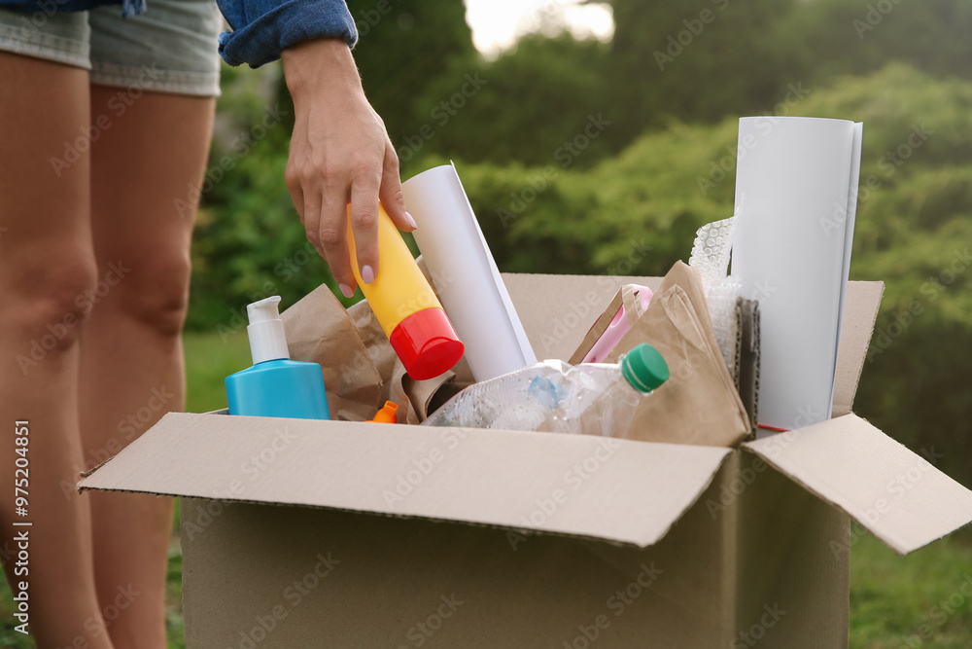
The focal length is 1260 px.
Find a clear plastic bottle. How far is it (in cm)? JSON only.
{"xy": [560, 396], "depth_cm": 85.5}
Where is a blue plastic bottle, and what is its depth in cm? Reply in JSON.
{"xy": [275, 373], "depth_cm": 88.8}
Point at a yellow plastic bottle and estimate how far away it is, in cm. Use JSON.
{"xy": [406, 306], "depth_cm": 90.7}
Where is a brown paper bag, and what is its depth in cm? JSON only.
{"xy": [363, 361], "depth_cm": 99.3}
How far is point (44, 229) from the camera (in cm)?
97.8
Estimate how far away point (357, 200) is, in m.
0.862
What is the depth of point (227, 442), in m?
0.798
